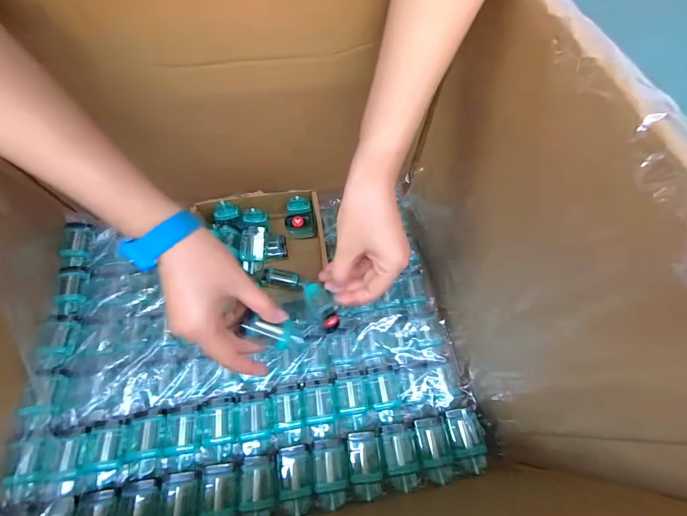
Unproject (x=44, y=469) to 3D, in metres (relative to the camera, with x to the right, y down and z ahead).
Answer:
(-0.291, 0.206, 0.311)

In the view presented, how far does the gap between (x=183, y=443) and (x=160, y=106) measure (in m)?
0.359

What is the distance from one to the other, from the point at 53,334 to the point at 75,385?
0.063 meters

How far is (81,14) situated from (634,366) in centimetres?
50.7

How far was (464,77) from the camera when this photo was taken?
12.13 inches

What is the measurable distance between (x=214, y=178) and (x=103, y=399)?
0.918 feet

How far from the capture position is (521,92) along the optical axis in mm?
252

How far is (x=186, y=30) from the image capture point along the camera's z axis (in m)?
0.337

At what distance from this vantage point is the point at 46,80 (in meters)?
0.227

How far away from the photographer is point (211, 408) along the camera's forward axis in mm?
353

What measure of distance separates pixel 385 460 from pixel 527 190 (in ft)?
0.959

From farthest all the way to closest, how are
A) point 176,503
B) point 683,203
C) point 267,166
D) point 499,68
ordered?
1. point 267,166
2. point 176,503
3. point 499,68
4. point 683,203

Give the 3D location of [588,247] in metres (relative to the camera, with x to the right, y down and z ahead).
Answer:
(0.166, -0.007, 0.216)

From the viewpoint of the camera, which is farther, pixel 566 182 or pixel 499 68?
pixel 499 68

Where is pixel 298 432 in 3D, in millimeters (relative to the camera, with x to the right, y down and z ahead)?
(-49, 190, 348)

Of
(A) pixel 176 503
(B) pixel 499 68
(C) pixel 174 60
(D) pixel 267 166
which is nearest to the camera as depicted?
(B) pixel 499 68

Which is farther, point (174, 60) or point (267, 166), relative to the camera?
point (267, 166)

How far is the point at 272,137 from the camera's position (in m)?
0.406

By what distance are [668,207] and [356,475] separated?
329 millimetres

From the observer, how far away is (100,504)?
29.8 centimetres

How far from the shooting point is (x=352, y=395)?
14.17 inches

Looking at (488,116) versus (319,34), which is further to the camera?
(319,34)

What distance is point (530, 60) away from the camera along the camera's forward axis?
23.9 cm
